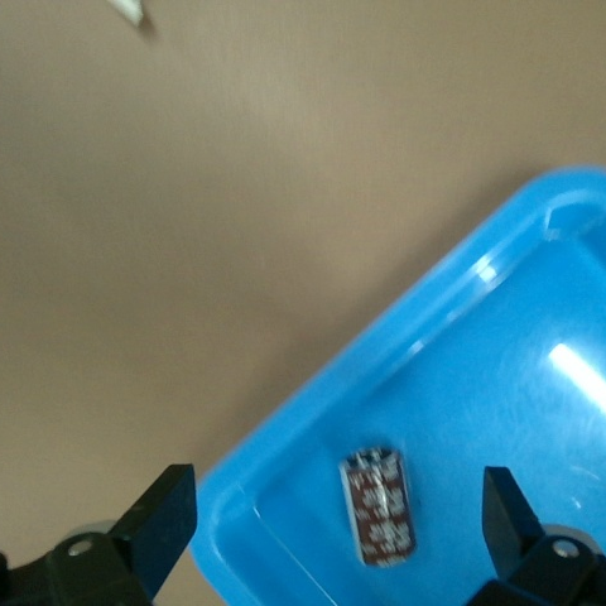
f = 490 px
(1) Is the dark brown electrolytic capacitor at column 373, row 476 less than 80mm from where the fingers end? (yes/no)
Solution: yes
